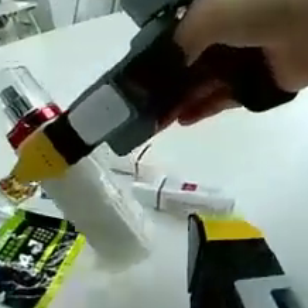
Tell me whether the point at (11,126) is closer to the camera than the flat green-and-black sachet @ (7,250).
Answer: Yes
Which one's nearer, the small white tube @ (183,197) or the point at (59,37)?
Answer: The small white tube @ (183,197)
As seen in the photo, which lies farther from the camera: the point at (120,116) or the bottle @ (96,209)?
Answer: The bottle @ (96,209)
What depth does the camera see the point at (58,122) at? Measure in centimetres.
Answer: Approximately 16 centimetres
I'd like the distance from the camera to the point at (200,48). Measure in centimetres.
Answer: Approximately 14 centimetres
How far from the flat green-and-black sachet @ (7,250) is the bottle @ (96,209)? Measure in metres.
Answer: Approximately 0.14 metres
